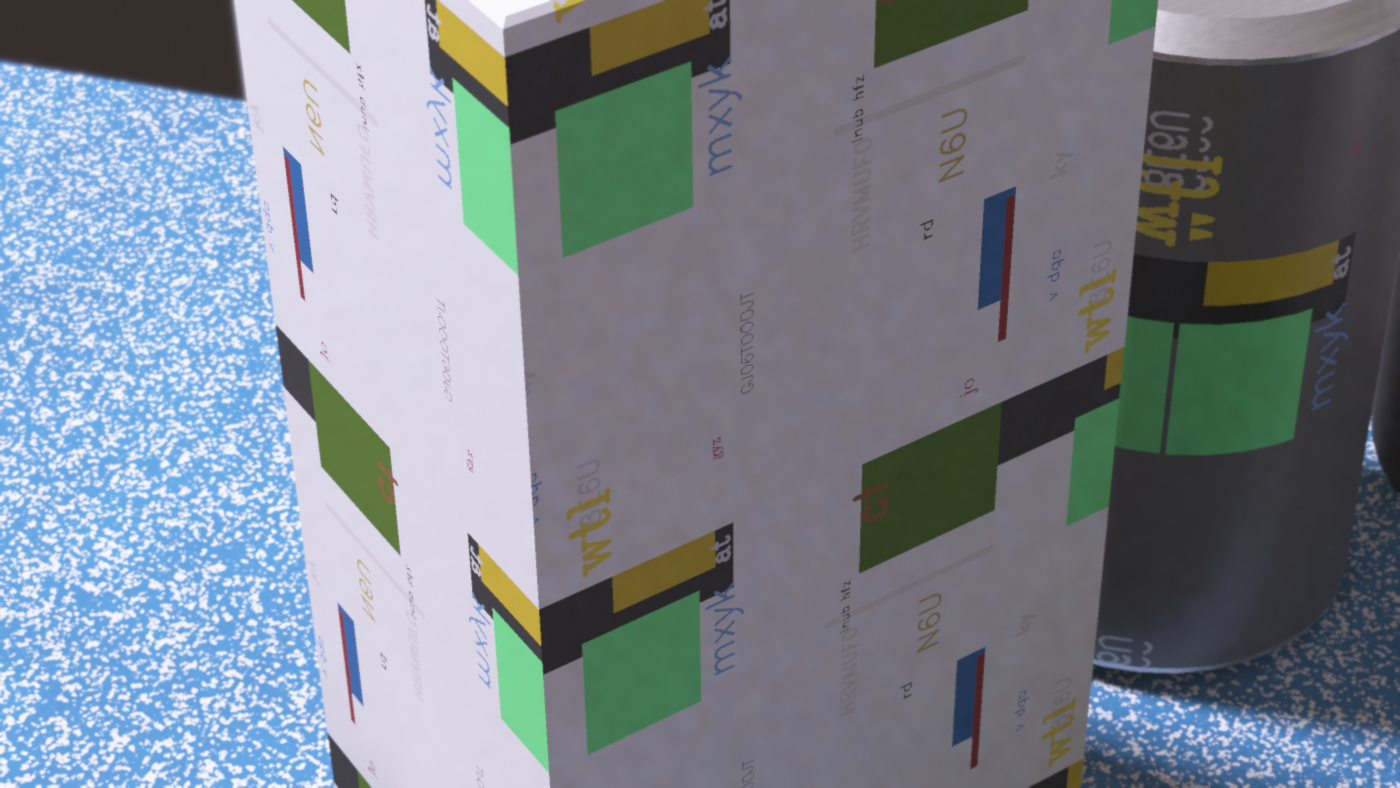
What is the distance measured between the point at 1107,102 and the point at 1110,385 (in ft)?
0.145

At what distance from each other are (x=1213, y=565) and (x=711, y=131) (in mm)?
174

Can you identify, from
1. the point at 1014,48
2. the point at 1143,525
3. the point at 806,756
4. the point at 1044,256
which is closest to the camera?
the point at 1014,48

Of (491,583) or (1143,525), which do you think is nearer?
(491,583)

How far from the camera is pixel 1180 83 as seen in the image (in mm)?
401

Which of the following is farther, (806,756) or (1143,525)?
(1143,525)

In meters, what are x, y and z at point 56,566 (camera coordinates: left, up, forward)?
(0.108, -0.029, 0.497)

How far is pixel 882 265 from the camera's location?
33.5cm

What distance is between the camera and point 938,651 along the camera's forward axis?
0.381 metres

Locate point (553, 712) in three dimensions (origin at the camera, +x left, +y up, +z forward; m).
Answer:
(0.017, -0.037, 0.344)

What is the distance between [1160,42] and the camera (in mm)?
399

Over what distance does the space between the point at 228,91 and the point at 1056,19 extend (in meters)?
2.073

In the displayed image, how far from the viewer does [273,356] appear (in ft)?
1.776

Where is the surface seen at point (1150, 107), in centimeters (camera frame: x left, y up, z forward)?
(-6.2, 3.9, 40.4)

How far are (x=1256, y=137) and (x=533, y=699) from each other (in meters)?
0.133

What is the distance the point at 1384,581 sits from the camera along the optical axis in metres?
0.490

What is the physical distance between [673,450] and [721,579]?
2.4 centimetres

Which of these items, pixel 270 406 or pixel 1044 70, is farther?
pixel 270 406

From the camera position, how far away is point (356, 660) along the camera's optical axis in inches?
15.63

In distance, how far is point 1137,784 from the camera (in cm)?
45.5

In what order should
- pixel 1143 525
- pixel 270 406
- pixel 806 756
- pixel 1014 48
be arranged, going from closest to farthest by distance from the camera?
1. pixel 1014 48
2. pixel 806 756
3. pixel 1143 525
4. pixel 270 406

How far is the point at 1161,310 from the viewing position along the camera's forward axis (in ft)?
1.392
